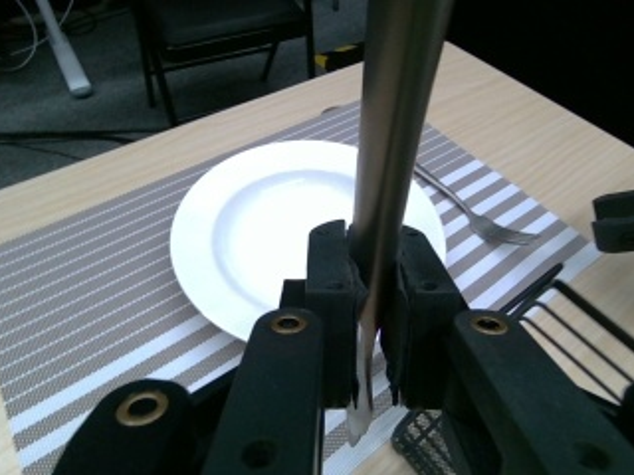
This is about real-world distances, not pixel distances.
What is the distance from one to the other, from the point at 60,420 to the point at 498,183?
16.34 inches

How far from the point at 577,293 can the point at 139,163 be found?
0.415m

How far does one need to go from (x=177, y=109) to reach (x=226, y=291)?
135.9 cm

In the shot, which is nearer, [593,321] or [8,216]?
[593,321]

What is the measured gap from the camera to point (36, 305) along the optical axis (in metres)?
0.323

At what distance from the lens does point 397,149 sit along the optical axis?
0.230ft

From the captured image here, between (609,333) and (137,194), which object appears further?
(137,194)

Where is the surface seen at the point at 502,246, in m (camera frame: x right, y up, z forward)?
(0.165, -0.008, 0.377)

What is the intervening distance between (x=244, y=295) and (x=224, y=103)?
1.359 metres

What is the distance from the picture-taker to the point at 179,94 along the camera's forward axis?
1.561 meters

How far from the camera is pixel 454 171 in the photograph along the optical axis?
17.23 inches

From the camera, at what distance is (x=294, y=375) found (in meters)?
0.060

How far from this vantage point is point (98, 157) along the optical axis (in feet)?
1.408

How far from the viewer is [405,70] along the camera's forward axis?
60 millimetres

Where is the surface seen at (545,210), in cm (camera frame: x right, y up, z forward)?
(22.1, 2.6, 40.8)

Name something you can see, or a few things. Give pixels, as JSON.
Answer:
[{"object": "knife", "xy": [389, 149]}]

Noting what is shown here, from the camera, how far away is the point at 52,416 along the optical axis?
10.79 inches

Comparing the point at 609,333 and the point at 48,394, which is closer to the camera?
the point at 48,394
